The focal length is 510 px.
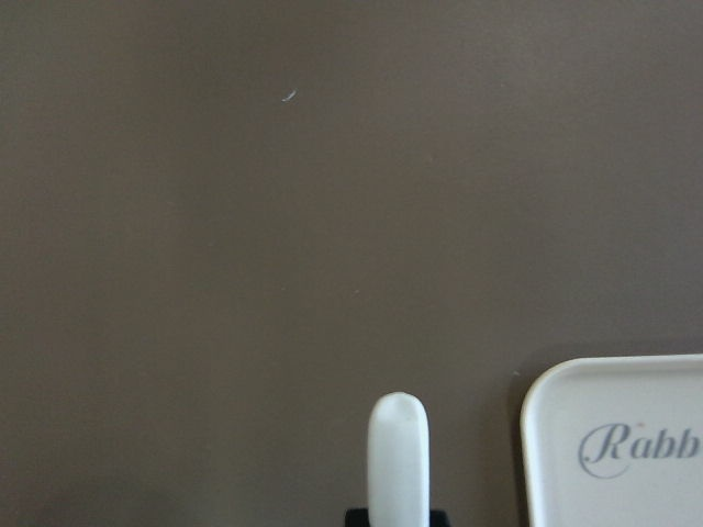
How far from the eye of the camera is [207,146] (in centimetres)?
31.4

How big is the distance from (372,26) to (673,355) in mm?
247

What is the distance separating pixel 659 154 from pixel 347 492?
251 millimetres

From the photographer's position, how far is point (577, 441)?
10.39 inches

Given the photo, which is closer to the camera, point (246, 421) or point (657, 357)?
point (657, 357)

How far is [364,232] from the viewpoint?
0.294m

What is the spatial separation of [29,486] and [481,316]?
0.293 metres

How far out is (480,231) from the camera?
0.930 ft

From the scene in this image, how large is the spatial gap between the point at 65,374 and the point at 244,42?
0.235 meters

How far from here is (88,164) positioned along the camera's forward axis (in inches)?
12.82

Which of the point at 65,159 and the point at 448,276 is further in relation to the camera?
the point at 65,159

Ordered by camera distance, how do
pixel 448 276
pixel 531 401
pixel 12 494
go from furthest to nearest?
pixel 12 494 > pixel 448 276 > pixel 531 401

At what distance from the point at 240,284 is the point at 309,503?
0.427 feet

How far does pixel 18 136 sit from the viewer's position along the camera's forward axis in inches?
13.22

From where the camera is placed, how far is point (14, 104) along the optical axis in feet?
1.111

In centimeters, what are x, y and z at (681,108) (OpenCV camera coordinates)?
(17.8, -8.3, 27.3)

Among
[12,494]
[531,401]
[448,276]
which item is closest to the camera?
[531,401]

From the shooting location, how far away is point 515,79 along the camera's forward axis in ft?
0.946

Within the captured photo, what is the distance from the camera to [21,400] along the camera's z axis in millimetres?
318

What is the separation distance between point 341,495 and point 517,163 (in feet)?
0.688

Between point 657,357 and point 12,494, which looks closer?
point 657,357

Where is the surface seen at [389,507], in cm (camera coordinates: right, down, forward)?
(1.1, 7.4, 15.3)

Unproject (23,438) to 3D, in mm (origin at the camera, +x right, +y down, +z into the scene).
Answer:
(-205, 110, 315)
